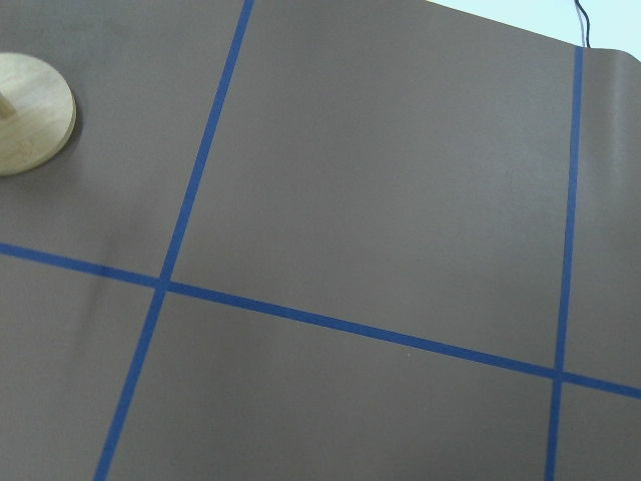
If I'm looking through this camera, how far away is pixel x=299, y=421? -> 42.1 centimeters
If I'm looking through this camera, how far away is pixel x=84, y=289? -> 41.8 centimeters
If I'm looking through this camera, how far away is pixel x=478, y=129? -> 51.8 centimeters
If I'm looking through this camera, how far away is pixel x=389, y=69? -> 51.9 centimeters
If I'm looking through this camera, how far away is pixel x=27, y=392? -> 39.2 centimeters
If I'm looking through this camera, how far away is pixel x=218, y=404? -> 41.4 centimeters
